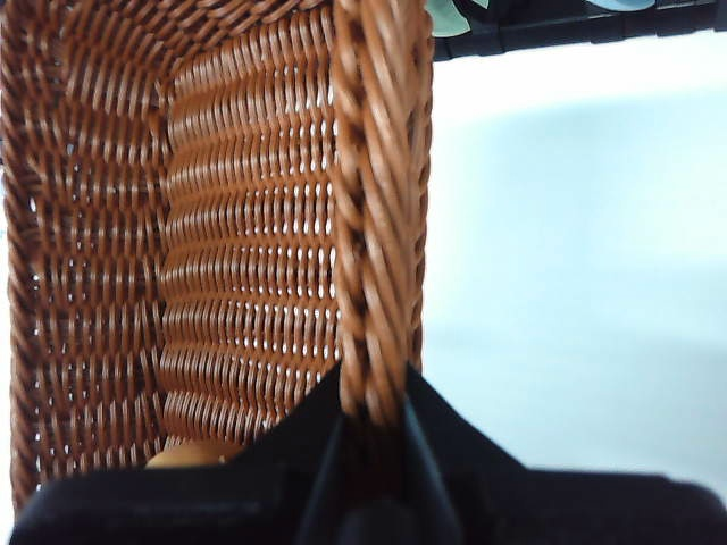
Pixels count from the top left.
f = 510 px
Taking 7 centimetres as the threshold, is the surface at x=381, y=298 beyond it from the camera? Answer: yep
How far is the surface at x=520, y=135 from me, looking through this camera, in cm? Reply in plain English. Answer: The camera is separated from the surface at x=520, y=135 by 41.1 centimetres.
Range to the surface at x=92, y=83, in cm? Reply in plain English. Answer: The surface at x=92, y=83 appears at a camera distance of 23.5 centimetres.
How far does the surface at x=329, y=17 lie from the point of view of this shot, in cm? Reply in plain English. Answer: The surface at x=329, y=17 lies at roughly 19.6 centimetres from the camera.
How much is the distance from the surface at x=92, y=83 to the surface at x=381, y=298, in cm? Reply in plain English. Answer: The direct distance between the surface at x=92, y=83 and the surface at x=381, y=298 works out to 20.5 centimetres.
